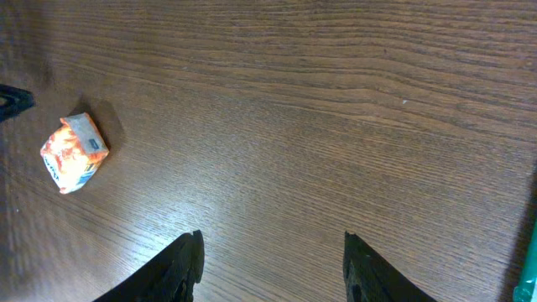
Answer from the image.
- Question for the scene: gripper goes 30 cm ahead in its facing direction — is the orange packet at <73, 150> still beyond it?
- No
- Test item: indicate whether the orange packet at <73, 150> is located left or right of the gripper. Tell me briefly.
- Left, as far as I can tell.
